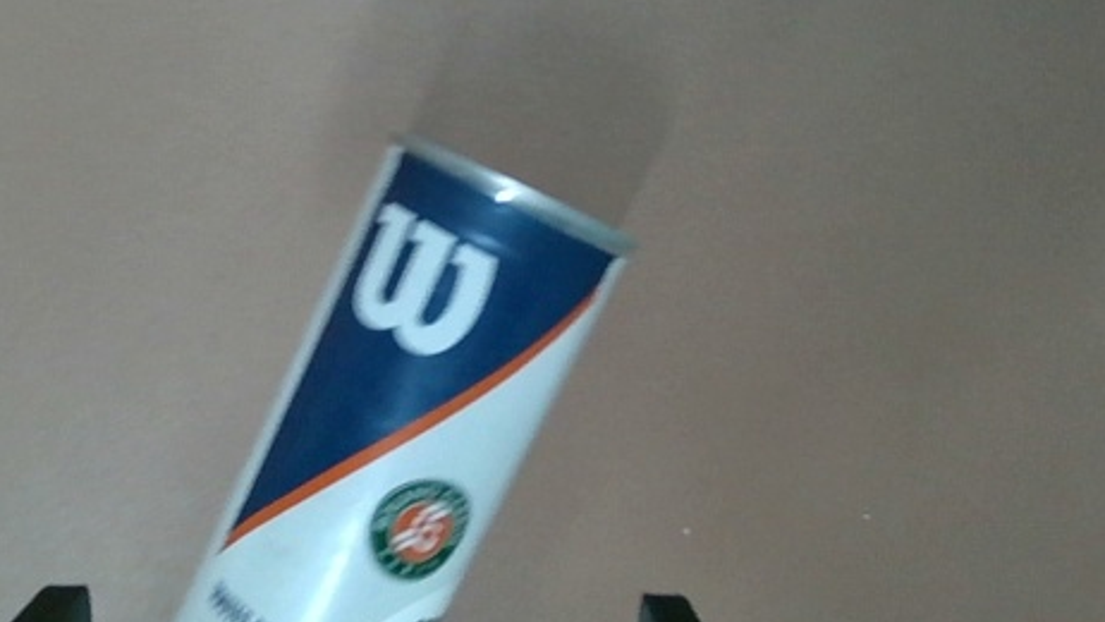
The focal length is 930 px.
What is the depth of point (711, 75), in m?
0.298
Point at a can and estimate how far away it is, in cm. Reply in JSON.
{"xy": [467, 293], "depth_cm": 23.2}
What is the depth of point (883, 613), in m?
0.329
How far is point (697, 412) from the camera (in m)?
0.316
